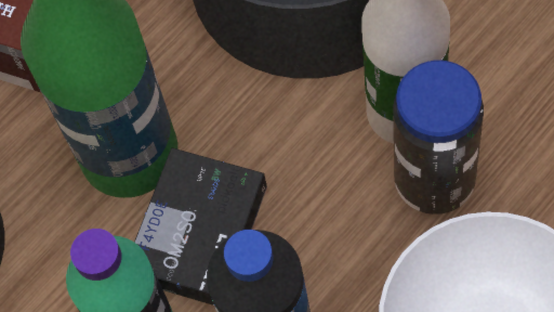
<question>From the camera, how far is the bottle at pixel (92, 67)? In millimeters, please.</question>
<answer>904 millimetres</answer>
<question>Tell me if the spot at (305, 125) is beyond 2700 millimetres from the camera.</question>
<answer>No</answer>
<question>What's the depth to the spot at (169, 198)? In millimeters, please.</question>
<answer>1048 millimetres</answer>
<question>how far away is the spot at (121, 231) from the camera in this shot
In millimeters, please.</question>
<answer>1071 millimetres</answer>
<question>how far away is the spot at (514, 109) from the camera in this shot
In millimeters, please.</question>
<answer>1085 millimetres</answer>
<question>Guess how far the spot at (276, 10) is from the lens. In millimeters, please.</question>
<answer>1009 millimetres</answer>
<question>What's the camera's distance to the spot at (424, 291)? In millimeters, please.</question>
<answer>1020 millimetres</answer>
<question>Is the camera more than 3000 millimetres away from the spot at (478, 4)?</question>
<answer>No</answer>
